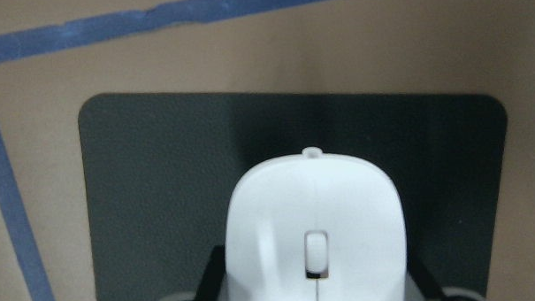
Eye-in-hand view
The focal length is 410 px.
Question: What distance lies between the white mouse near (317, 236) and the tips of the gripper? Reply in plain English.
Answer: The white mouse near (317, 236) lies roughly 4 cm from the fingertips.

